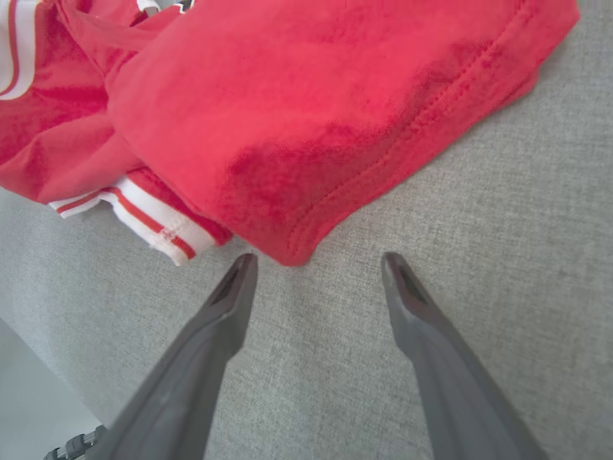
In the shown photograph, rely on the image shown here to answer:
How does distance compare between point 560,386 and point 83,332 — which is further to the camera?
point 83,332

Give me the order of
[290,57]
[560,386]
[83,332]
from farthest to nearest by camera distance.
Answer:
[83,332] > [290,57] > [560,386]

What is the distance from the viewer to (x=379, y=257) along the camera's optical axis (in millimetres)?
108

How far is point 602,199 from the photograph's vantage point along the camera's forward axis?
0.082 meters

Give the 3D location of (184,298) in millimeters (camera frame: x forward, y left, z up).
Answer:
(149, 56, -32)

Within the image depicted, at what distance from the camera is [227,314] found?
81mm

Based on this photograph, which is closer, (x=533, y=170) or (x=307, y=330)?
(x=533, y=170)

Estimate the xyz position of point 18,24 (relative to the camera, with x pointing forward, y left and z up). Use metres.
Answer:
(0.173, 0.159, 0.114)

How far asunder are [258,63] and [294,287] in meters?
0.079

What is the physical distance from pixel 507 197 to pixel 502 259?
20 millimetres

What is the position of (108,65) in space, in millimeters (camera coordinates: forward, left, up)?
(163, 101, 84)

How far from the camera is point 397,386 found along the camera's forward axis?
0.094 metres

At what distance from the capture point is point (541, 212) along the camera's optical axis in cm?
8.8

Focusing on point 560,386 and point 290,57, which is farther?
point 290,57

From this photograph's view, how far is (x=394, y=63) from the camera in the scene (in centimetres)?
9.2

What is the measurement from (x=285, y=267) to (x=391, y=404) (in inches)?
2.38

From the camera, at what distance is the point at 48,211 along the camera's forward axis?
0.760 feet

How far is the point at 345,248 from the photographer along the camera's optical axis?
115mm

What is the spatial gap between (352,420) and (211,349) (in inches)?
2.18

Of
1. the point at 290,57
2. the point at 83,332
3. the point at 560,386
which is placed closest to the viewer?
the point at 560,386

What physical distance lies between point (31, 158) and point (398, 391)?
0.669 feet

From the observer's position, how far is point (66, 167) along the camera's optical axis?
0.549ft

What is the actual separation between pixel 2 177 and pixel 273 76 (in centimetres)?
16.5
